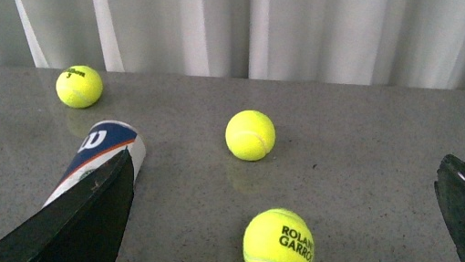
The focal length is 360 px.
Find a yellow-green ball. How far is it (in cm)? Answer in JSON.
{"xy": [278, 241], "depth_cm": 32.5}
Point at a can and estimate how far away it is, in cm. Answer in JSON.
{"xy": [108, 138], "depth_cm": 42.1}
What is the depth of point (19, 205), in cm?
42.5
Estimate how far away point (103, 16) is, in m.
0.638
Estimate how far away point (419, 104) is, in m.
0.628
